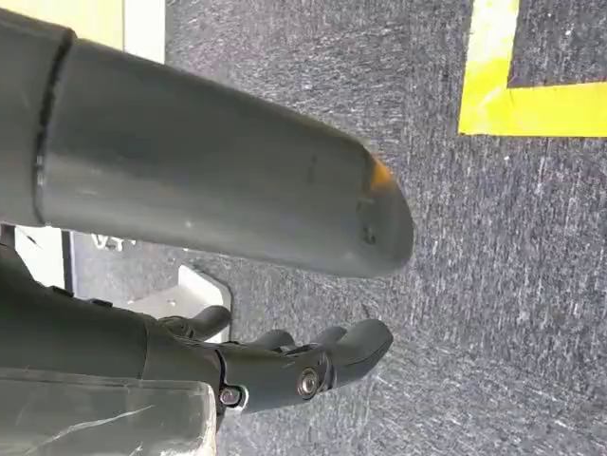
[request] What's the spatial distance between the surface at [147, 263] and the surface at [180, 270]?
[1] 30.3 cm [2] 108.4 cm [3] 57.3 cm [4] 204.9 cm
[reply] 1
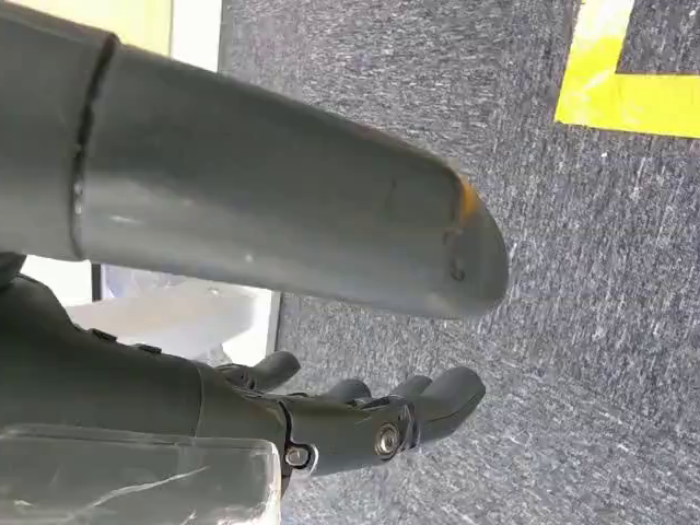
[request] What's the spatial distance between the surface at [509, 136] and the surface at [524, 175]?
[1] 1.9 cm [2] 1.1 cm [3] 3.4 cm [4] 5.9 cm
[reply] 4
